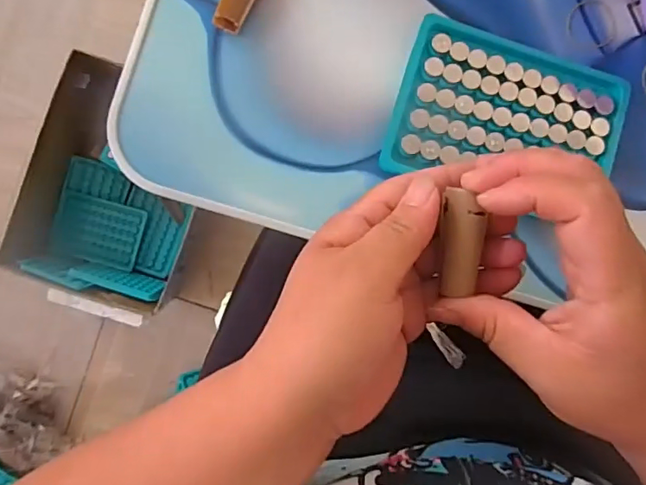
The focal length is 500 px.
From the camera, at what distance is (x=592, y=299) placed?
0.19m

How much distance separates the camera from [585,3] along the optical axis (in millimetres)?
302

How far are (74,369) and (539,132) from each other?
78.6 cm

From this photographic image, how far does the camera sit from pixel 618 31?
0.30 meters

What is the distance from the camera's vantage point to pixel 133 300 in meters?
0.72

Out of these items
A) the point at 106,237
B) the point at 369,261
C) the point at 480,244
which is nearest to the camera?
the point at 369,261

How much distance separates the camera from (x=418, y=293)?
0.25m

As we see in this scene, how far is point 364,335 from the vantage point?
0.20 m

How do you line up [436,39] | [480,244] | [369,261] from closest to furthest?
[369,261] < [480,244] < [436,39]

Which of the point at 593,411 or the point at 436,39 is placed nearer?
the point at 593,411

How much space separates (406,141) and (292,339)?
14.1cm

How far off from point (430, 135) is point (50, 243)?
66.4 centimetres

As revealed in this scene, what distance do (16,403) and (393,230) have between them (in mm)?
773

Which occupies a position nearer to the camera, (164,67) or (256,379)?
(256,379)

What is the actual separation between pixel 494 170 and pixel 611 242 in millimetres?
52

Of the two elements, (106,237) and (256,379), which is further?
(106,237)

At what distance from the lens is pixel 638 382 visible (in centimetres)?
20.2

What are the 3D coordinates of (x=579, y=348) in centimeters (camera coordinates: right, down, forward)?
(10.2, 4.0, 20.5)

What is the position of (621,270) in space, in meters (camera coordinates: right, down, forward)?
(0.109, 0.009, 0.187)

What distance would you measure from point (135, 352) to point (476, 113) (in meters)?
0.71

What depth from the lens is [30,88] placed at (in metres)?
0.81

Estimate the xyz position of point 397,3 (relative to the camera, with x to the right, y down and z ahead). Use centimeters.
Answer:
(4.7, -15.1, 30.0)

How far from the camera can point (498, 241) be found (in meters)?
0.24
